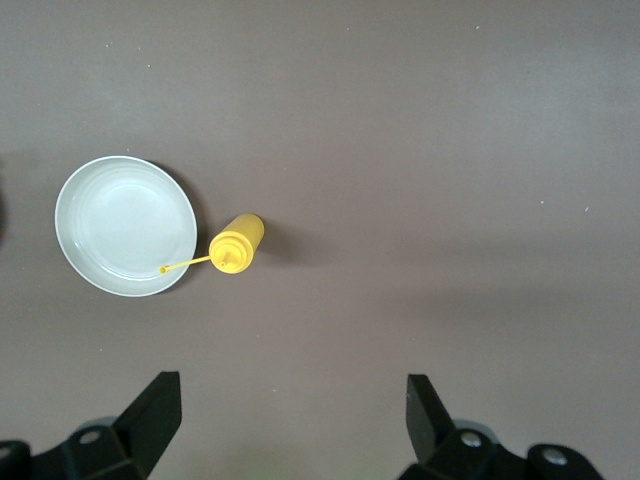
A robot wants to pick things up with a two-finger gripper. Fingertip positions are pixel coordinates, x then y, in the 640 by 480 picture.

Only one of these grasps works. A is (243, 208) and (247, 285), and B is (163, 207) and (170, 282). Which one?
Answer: A

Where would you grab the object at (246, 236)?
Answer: [[205, 234], [253, 274]]

